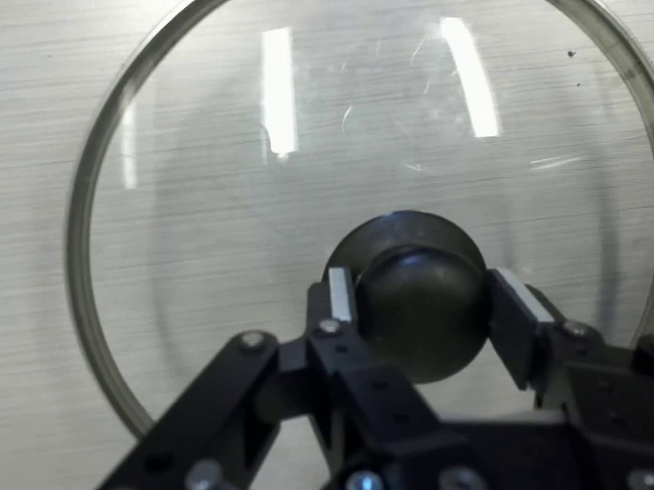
[request] How far is it from the shiny round knob near (424, 334) over to the point at (438, 377)? Give it in cm. Tell me briefly.
[reply] It comes to 1.6 centimetres.
[request] Range to the point at (340, 341)? Give it in cm. Tell me briefly.
[reply] Maybe 12.0 centimetres.
[request] Estimate the camera's range to the point at (414, 237). Give it in cm. Tell me briefly.
[reply] About 16.4 centimetres from the camera.
[request] Which one's further back, the point at (135, 181) or the shiny round knob near (424, 334)? Tell me briefly.
[reply] My answer is the point at (135, 181).
[request] Looking from the camera, how much further away is the point at (593, 56) than the point at (438, 377)? Give it in cm. Tell me briefly.
[reply] My estimate is 9.4 centimetres.
[request] Guess how far the point at (114, 172) is from the lens. Give it in cm. Tell me briefly.
[reply] The depth is 25.3 centimetres.
[request] Less than 10 centimetres between the lens and the point at (648, 456)? Reply YES or NO.
[reply] YES.
